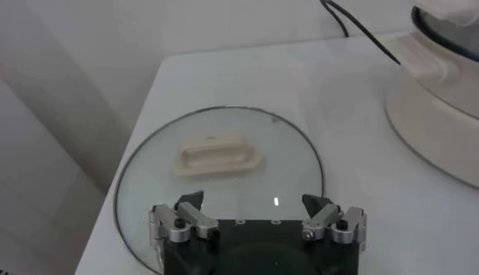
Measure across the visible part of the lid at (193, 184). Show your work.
Actual span ≈ 28.4 cm
Edges: (114, 213), (311, 143)
Apparent span = √((311 - 114)² + (213 - 143)²) = 209 px
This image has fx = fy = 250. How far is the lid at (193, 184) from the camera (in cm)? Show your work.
Depth = focal length × actual span / apparent span = 250 × 28.4 / 209 = 34.0 cm
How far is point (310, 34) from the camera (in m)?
0.588
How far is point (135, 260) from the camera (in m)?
0.273
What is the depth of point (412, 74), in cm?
26.2
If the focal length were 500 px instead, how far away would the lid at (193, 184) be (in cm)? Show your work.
Depth = focal length × actual span / apparent span = 500 × 28.4 / 209 = 67.9 cm
